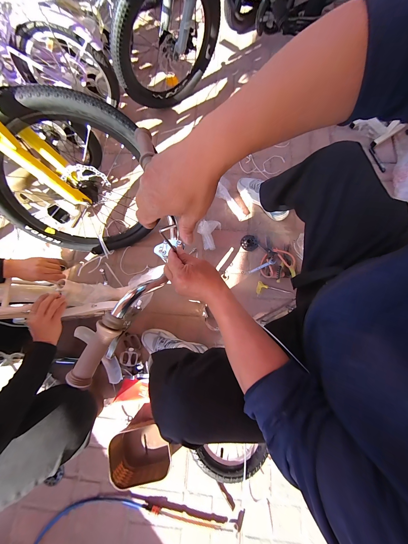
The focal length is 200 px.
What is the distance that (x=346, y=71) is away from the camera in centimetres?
18.9

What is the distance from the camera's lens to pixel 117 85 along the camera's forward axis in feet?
3.054

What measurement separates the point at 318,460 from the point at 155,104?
1.389 metres

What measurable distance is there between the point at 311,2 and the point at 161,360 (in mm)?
1547

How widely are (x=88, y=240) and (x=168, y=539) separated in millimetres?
1069

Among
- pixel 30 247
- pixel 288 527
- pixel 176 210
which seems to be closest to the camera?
pixel 176 210

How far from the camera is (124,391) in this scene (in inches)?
29.80

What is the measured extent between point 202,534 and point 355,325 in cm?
86.9

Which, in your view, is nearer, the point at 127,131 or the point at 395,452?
the point at 395,452

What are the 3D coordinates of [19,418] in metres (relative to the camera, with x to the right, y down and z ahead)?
(-0.419, 0.332, 0.456)

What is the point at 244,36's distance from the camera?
1171 mm

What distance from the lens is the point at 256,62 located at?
1.147m

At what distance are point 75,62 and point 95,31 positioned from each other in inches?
11.25

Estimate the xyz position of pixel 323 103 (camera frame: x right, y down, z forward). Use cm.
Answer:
(12.5, -17.6, 20.9)

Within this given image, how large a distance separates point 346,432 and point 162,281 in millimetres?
329

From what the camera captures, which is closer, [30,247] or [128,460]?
[128,460]

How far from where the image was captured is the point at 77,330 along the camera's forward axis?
73.1cm

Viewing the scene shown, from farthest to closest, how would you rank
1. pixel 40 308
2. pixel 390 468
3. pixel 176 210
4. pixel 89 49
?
pixel 89 49 > pixel 40 308 > pixel 176 210 > pixel 390 468

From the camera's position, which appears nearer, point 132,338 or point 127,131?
point 127,131

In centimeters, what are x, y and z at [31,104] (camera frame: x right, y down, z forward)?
(-41.1, -40.0, 47.9)

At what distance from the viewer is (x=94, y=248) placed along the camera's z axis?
866 millimetres

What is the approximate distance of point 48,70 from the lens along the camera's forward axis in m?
0.830

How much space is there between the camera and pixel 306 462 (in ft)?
0.733
